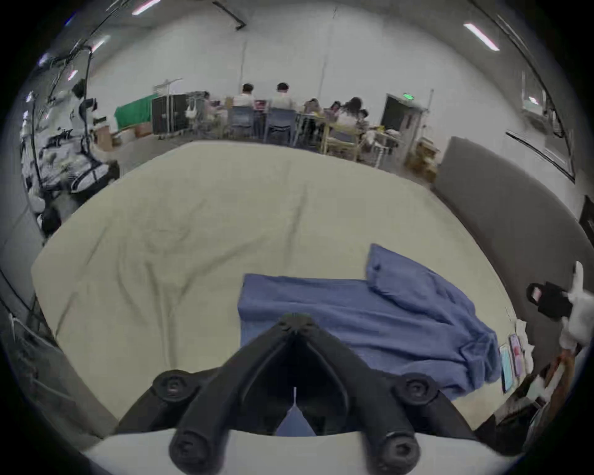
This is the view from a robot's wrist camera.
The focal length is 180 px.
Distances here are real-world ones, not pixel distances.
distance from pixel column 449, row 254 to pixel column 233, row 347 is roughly 0.7 metres
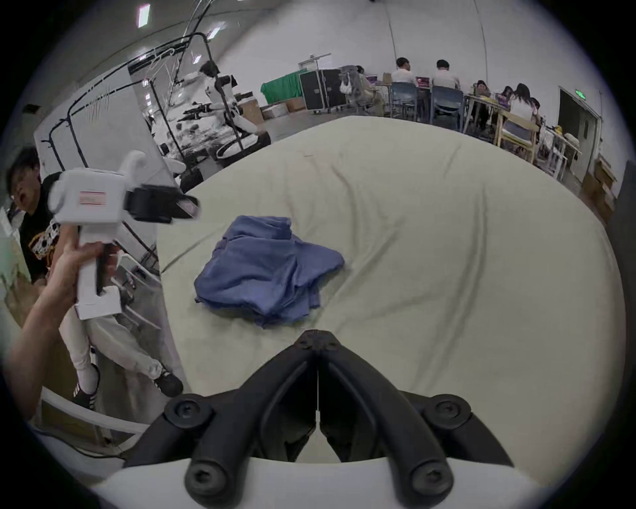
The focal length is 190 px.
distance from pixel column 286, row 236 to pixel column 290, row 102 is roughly 8.1 metres
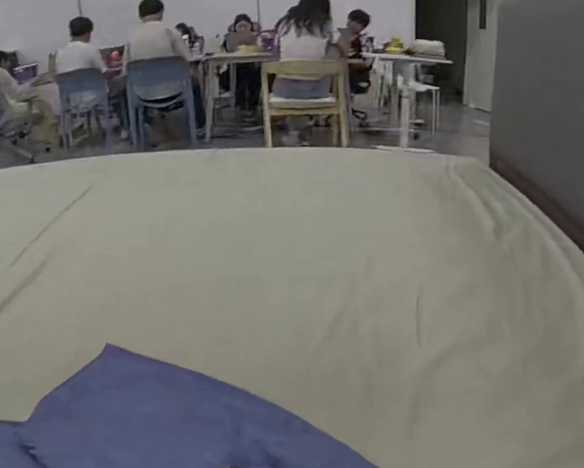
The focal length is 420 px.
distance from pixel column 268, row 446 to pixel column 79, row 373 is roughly 0.2 metres
